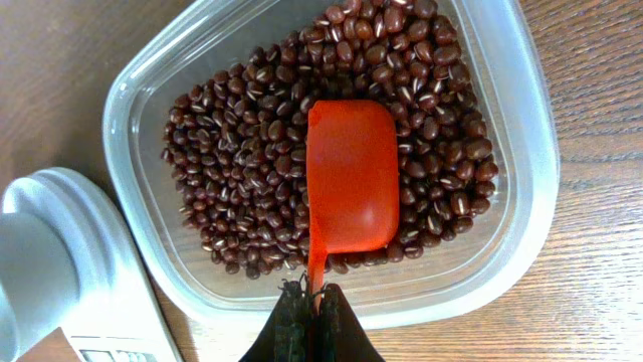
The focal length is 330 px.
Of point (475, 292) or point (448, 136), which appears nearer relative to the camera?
point (475, 292)

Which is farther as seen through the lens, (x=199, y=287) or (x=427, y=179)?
(x=199, y=287)

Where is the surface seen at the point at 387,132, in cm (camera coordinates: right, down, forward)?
(2.3, -1.6, 11.0)

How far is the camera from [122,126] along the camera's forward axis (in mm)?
139

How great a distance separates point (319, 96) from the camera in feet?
0.413

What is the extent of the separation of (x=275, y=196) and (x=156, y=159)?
2.47 inches

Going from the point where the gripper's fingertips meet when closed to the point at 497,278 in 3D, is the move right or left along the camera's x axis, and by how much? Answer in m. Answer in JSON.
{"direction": "right", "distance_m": 0.047}

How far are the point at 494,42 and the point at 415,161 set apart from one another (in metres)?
0.051

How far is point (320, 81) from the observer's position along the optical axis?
125 millimetres

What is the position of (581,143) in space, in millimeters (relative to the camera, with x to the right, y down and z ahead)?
(104, -15, 128)

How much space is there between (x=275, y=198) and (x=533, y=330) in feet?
0.445

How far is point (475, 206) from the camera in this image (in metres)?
0.113

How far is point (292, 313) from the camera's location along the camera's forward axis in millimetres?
73

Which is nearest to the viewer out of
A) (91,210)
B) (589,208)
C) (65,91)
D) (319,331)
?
(319,331)

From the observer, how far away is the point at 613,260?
0.132 metres

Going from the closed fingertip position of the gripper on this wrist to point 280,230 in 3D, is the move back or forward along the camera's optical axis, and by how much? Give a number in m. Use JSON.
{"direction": "forward", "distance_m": 0.050}

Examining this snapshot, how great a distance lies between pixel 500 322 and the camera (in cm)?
15.8

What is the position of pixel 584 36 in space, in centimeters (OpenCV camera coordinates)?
(9.9, -5.4, 12.1)

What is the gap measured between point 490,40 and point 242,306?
0.420ft

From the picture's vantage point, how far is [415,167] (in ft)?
0.383

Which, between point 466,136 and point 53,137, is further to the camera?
point 53,137

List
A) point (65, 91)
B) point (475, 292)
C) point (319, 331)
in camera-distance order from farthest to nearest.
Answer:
point (65, 91)
point (475, 292)
point (319, 331)

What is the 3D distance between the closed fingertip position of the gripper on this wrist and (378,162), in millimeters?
47

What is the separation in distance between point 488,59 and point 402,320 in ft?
0.247

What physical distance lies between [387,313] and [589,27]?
0.127 m

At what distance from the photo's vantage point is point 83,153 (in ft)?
0.948

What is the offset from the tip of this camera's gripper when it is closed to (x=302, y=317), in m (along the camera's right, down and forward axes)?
(-0.003, -0.005, -0.023)
